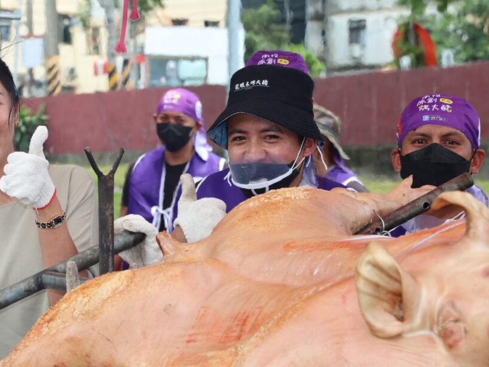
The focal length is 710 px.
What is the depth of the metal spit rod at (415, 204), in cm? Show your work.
Opposite edges: (357, 234), (470, 174)
Real size ≈ 30.9 cm
Size in pixels = √((470 - 357)² + (234 - 174)²) = 128 px
Distance from the camera = focal length · real size / size in pixels = 710 · 30.9 / 128 = 171.4 cm
